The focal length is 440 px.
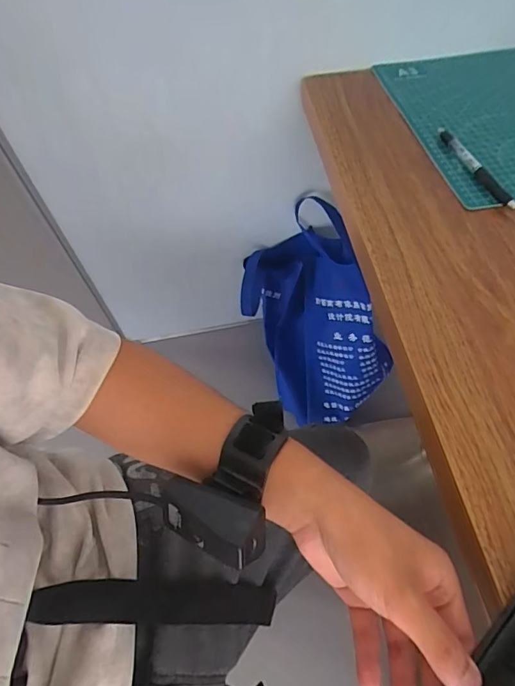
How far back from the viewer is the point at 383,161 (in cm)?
50.1

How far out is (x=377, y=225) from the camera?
442mm

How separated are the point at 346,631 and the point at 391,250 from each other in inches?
31.87

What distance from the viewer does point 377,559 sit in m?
0.26

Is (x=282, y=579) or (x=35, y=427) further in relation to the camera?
(x=282, y=579)

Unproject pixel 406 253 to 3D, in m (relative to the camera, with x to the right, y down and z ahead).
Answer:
(0.144, -0.087, 0.420)

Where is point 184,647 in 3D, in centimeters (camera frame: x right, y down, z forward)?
(-6.3, 26.7, 40.2)

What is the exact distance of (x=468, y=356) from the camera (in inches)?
14.34

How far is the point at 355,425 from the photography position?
110.8 centimetres

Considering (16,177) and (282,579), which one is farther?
(16,177)

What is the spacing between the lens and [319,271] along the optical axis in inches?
35.98

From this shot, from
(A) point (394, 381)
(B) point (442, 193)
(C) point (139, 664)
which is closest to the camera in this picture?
(C) point (139, 664)

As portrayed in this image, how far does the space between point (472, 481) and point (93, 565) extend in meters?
0.32

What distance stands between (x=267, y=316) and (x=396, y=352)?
0.32m

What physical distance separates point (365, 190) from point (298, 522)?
1.129 ft

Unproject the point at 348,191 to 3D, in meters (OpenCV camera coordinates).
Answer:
(0.101, -0.167, 0.476)

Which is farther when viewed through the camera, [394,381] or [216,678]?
[394,381]

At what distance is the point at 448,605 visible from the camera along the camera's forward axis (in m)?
0.27

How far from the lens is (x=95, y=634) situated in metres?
0.36

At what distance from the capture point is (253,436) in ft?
0.98

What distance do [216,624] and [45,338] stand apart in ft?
1.03

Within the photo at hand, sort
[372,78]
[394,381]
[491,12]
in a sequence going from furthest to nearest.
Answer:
[394,381], [491,12], [372,78]

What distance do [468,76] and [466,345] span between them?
1.458 feet
